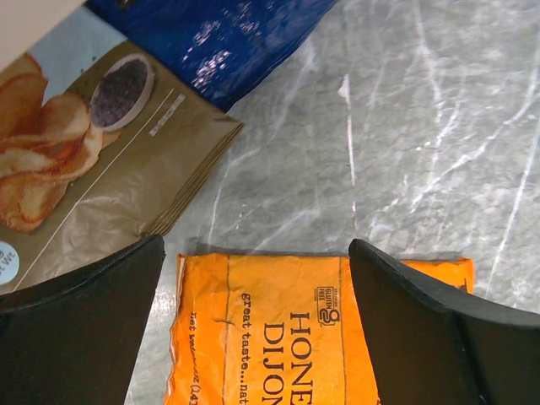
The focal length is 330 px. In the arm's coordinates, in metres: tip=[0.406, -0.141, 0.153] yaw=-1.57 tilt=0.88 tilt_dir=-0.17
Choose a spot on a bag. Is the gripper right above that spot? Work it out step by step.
Bag: at (111, 145)
Spot straight below the gripper: (230, 222)
Error right in the image ~ -0.081 m
Error up in the image ~ 0.053 m
Image right, in the arm's axes = (cos(yaw), sin(yaw)) = (cos(-1.57), sin(-1.57)) = (0.001, -1.000)
Image up, in the arm's axes = (-sin(yaw), cos(yaw)) = (1.000, 0.001)
Move = error right * image right + error up * image up = -0.081 * (0.001, -1.000) + 0.053 * (1.000, 0.001) = (0.053, 0.081) m
Goal = tip + move = (0.406, -0.141) + (0.053, 0.081) = (0.459, -0.060) m
Length of the move = sqrt(0.053**2 + 0.081**2) = 0.097 m
Lined up (within 0.02 m)? 0.097 >= 0.02, so no
